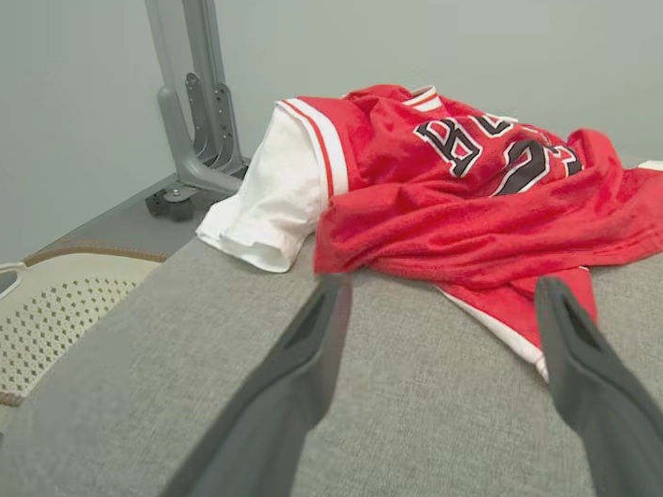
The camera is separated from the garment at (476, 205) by 0.276 m.
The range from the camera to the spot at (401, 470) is 0.193 m.
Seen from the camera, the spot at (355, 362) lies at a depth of 0.237 m.
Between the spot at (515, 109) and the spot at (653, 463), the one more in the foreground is the spot at (653, 463).
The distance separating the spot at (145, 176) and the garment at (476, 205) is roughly 0.834 m.
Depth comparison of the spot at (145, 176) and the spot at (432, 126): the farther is the spot at (145, 176).
